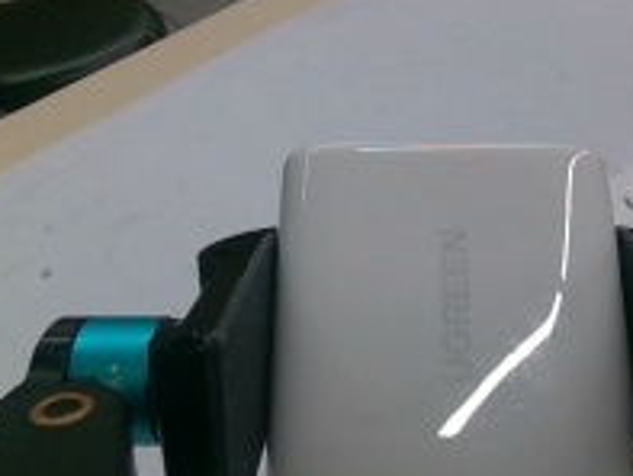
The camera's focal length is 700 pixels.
the white UGREEN charger near (448, 352) camera depth (millimetres) ... 96
lens-to-surface at (547, 413) distance (millimetres) ... 92
closer to camera (the surface at (81, 8) vs the surface at (255, 355)) ... surface at (255, 355)
the surface at (249, 165) ↔ the white UGREEN charger near (448, 352) distance (millimetres) ... 316
the surface at (300, 136) range from camera (millimetres) ... 421
